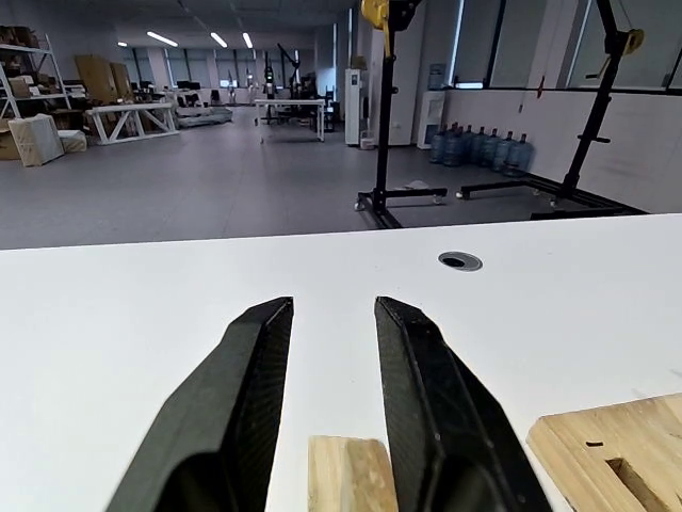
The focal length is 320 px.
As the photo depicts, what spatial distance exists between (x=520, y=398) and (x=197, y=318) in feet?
1.017

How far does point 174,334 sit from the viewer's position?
0.321 m

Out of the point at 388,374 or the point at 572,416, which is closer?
the point at 388,374

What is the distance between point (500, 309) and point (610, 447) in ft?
0.591

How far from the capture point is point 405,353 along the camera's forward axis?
0.227 ft

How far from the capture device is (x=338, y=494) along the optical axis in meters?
0.174

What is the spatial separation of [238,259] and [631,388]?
0.445 meters

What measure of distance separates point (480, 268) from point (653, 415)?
0.825 ft

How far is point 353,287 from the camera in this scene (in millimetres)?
397

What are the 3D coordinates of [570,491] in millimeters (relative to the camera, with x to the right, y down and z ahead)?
(131, 120, 183)

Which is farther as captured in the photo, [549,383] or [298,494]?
[549,383]

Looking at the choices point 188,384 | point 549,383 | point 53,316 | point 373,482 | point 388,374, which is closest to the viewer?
point 188,384

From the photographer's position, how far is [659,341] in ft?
1.025

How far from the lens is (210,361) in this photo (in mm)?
67

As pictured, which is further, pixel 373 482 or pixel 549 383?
pixel 549 383

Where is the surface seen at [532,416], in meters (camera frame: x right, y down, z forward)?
(0.143, 0.103, 0.243)

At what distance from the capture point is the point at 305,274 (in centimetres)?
42.2

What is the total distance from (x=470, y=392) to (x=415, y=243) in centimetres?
46.0

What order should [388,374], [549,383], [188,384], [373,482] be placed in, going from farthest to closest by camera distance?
[549,383] → [373,482] → [388,374] → [188,384]

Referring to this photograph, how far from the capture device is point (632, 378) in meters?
0.274

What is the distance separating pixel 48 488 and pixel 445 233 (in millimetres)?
535

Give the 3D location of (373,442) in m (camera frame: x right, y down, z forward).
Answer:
(0.020, 0.100, 0.199)

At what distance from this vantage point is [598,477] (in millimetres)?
175
